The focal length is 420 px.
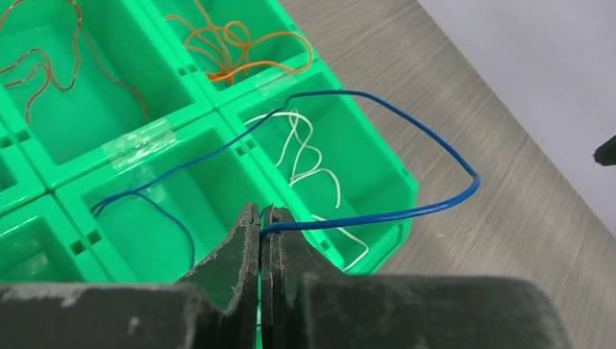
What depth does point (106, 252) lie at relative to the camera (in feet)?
0.736

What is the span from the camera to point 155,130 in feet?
0.865

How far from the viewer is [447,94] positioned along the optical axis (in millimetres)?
582

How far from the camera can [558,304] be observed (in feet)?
1.732

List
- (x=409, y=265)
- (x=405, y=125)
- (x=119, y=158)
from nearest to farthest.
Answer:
(x=119, y=158)
(x=409, y=265)
(x=405, y=125)

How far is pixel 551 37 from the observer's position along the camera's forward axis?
1.975 ft

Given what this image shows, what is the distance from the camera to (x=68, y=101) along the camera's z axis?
31.8 centimetres

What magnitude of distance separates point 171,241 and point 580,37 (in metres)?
0.592

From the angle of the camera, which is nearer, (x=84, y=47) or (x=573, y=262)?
(x=84, y=47)

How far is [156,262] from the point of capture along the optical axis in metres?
0.309

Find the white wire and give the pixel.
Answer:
(312, 162)

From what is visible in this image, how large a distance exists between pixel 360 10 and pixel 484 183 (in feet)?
0.914

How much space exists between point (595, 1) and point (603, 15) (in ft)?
0.072

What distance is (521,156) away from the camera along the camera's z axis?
0.613 meters

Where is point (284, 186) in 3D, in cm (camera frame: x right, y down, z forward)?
(-1.7, 0.8, 29.9)

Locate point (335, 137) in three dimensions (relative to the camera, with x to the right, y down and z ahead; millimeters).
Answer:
(25, -35, 391)

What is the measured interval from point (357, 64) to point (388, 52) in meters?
0.067

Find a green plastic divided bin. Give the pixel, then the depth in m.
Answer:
[32,177], 0.218 m

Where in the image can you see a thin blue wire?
[476,186]

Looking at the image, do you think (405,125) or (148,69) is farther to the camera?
(405,125)
